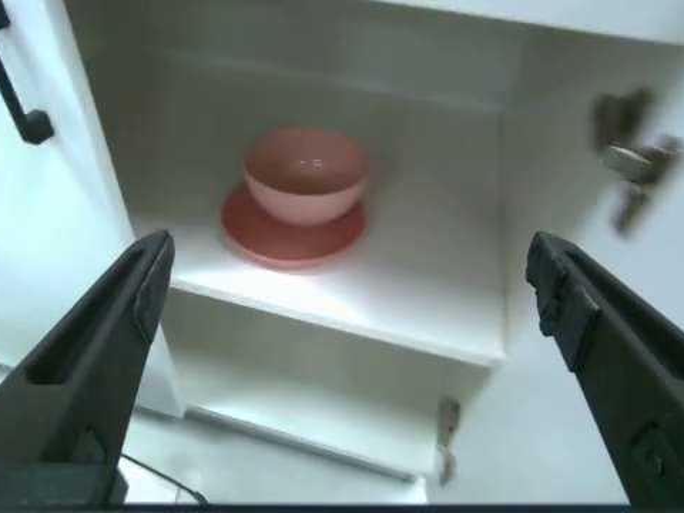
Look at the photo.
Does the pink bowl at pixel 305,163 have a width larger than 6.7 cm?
yes
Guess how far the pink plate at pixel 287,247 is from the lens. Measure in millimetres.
493 mm or so.
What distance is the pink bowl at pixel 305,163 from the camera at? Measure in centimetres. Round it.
Close to 56 cm.
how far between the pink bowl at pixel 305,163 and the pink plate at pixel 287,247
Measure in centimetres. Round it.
Just about 12 cm.
